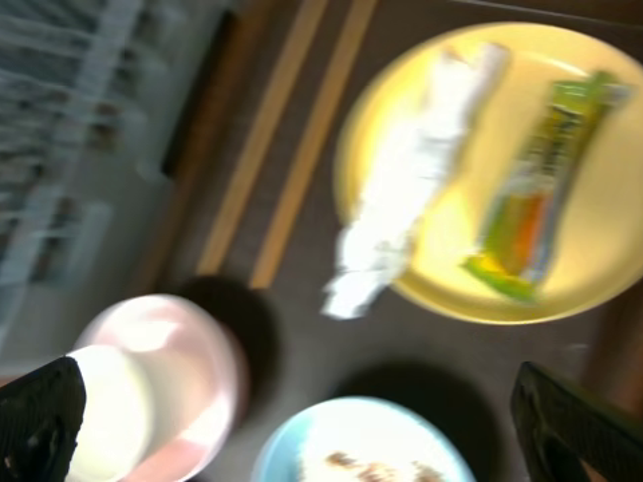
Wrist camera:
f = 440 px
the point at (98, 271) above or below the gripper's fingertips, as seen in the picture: above
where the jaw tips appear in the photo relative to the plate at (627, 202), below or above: below
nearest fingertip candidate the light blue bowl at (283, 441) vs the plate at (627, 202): light blue bowl
